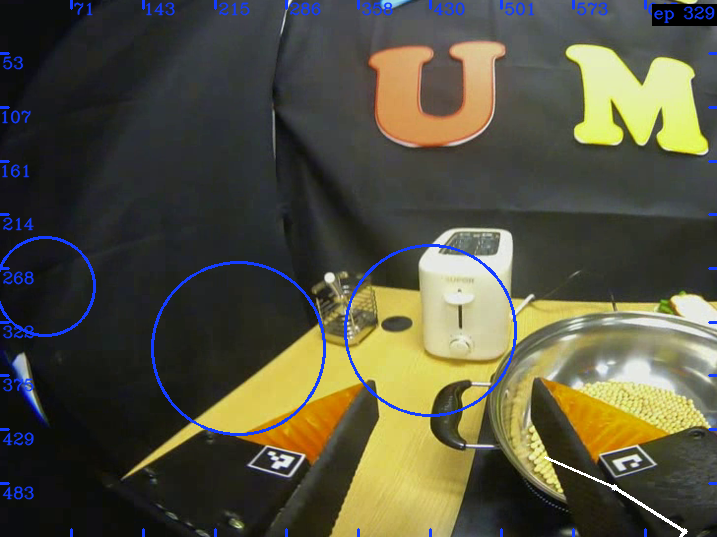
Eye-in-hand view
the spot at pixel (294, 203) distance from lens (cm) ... 76.1
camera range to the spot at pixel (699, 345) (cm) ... 17.2
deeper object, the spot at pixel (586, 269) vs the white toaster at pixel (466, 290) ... spot at pixel (586, 269)
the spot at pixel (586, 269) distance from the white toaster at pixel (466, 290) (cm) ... 38.8
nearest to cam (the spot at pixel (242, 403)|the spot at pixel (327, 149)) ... spot at pixel (242, 403)
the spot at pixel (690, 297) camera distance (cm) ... 32.6
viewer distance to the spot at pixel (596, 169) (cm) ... 47.2
